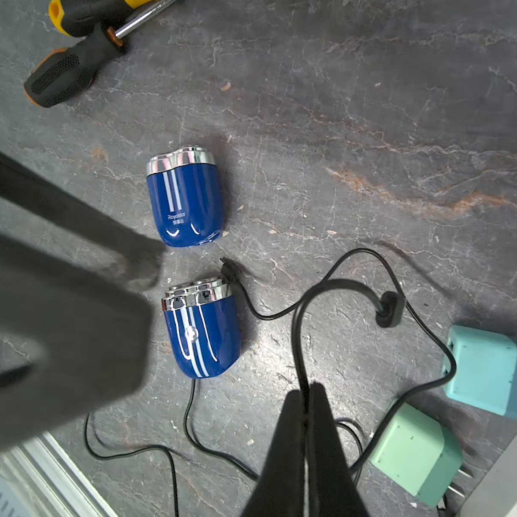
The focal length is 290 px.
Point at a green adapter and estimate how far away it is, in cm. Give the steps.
Location: (419, 455)
Edge pixels: (399, 484), (439, 424)
Span in pixels = sqrt((439 - 399)**2 + (484 - 424)**2) = 72 px
True span ~ 4.5 cm
Distance = focal length * true span / span in pixels = 290 * 4.5 / 72 = 18.1 cm
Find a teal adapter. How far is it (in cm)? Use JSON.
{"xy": [494, 383], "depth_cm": 17.4}
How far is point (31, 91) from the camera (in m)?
0.258
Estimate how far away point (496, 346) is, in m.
0.173
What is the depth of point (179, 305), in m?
0.218
